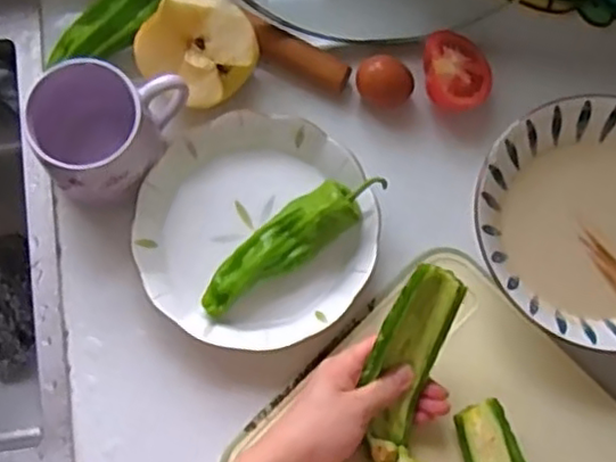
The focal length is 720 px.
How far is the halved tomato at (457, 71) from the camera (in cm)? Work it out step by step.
Opposite edges: (453, 31), (453, 112)
Actual size: about 6.9 cm
Apparent size = 112 - 31 = 81 px
Depth = focal length * actual size / apparent size = 720 * 6.9 / 81 = 61.3 cm
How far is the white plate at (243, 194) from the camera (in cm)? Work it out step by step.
Opposite edges: (131, 230), (381, 230)
Actual size: about 20.1 cm
Apparent size = 381 - 131 = 250 px
Depth = focal length * actual size / apparent size = 720 * 20.1 / 250 = 57.9 cm
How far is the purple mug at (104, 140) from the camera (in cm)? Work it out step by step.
Opposite edges: (22, 109), (181, 109)
Actual size: about 12.6 cm
Apparent size = 181 - 22 = 159 px
Depth = focal length * actual size / apparent size = 720 * 12.6 / 159 = 57.1 cm
